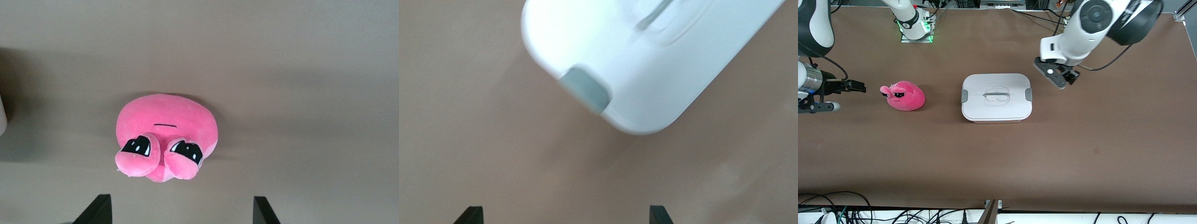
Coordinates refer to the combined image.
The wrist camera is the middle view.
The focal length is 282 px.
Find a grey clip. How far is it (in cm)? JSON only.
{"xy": [586, 88], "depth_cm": 33.2}
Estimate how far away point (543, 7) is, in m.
0.305
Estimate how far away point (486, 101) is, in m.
0.471
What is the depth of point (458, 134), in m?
0.476
